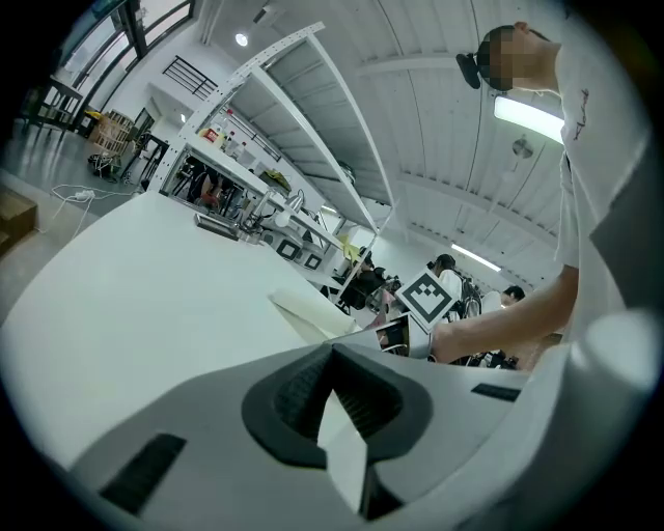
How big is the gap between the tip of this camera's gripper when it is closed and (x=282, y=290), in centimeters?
29.3

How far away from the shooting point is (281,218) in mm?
514

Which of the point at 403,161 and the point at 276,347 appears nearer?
the point at 276,347

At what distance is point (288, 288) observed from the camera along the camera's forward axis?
16.34 inches

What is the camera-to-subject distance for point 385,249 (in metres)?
4.57

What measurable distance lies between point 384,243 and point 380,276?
7.800ft

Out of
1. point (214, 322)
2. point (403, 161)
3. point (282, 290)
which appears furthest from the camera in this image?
point (403, 161)

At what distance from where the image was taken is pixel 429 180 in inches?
85.90

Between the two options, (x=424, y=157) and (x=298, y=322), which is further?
(x=424, y=157)

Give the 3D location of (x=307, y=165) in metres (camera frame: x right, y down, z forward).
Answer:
(-0.180, -0.839, 1.199)

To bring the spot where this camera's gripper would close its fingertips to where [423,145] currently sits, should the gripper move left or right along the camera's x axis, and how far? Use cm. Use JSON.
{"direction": "right", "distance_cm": 131.5}

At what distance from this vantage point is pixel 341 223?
221.3 cm

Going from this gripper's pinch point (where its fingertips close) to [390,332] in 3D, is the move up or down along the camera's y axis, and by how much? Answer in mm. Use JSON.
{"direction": "down", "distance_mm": 33}

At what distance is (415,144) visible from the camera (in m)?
1.75

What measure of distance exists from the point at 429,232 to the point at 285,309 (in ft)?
15.00

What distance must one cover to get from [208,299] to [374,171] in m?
1.69

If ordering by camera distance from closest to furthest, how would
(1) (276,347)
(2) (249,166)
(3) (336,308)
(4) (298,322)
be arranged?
(1) (276,347) → (4) (298,322) → (3) (336,308) → (2) (249,166)

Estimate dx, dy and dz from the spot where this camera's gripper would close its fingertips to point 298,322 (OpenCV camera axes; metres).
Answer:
(-0.066, 0.058, 0.175)

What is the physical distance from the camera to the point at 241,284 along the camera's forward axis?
281mm

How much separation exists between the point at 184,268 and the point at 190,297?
0.246 feet

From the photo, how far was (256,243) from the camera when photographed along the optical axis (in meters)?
0.65

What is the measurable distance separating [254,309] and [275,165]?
21.000 ft

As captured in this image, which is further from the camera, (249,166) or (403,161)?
(249,166)

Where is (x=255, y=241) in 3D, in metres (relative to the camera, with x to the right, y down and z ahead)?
(-0.314, -0.097, 0.634)

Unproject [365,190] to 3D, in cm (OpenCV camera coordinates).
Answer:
(48.1, -96.0, 190.2)

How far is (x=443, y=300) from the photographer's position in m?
0.17

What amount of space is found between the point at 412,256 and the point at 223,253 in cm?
468.2
